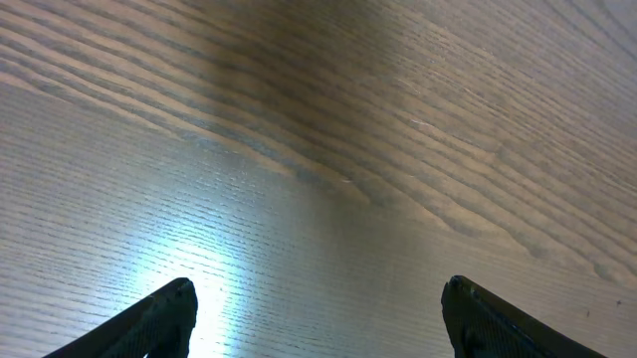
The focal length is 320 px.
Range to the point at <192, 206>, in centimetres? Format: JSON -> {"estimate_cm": 21.3}
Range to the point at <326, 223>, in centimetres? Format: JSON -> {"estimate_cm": 23.7}
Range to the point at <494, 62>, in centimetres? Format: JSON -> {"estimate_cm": 25.5}
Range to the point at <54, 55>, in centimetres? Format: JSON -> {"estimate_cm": 18.5}
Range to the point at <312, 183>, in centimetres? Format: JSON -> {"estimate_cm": 23.1}
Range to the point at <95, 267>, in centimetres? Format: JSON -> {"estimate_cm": 20.3}
